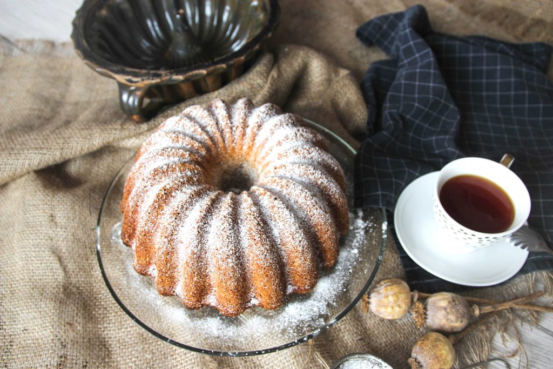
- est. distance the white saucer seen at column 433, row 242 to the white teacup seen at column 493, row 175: 3.7 inches
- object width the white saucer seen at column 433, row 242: 5.6 inches
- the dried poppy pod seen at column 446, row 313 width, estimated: 1.6 inches
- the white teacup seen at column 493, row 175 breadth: 3.9 inches
